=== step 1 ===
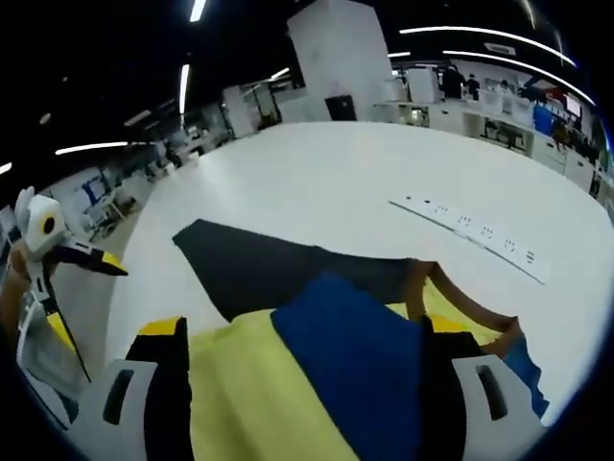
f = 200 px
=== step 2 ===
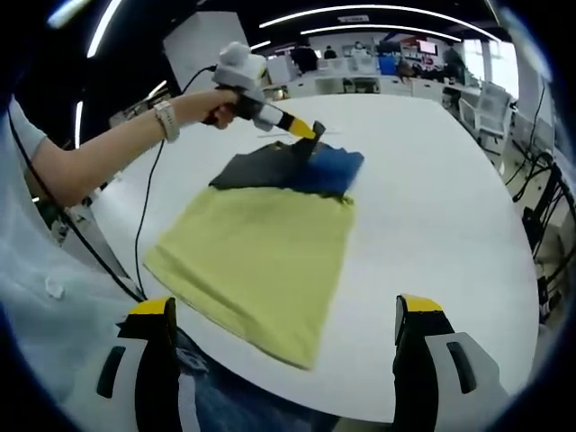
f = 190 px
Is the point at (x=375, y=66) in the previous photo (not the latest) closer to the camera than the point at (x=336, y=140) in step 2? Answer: no
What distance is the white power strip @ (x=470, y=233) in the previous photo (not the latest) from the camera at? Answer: ~0.210 metres
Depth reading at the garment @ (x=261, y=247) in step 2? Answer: ~0.269 metres
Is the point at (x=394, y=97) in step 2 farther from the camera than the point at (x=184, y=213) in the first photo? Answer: yes
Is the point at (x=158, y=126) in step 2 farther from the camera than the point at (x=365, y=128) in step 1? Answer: no
